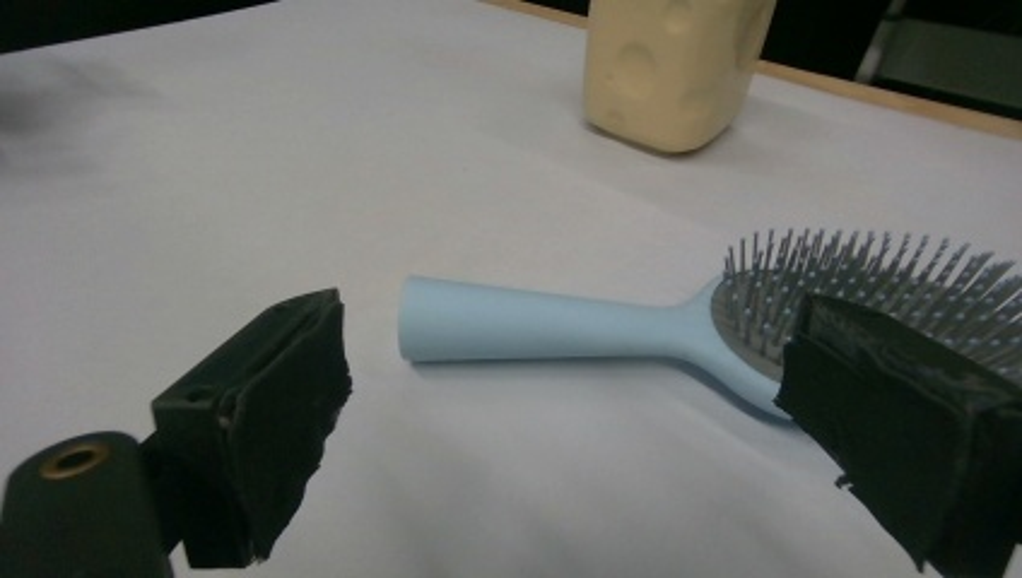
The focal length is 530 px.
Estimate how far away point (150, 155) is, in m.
0.306
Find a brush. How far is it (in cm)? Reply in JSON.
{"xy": [579, 323], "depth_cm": 18.2}
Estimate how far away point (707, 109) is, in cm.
28.5
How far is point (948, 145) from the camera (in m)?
0.326
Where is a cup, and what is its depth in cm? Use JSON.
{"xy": [676, 73], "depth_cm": 27.3}
